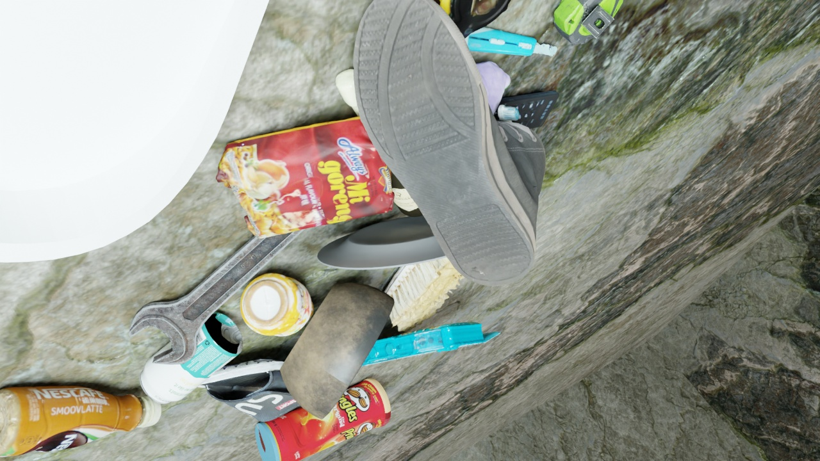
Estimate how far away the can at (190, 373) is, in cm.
61.1
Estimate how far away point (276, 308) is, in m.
0.594
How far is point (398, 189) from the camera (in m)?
0.496
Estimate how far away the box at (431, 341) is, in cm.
86.5
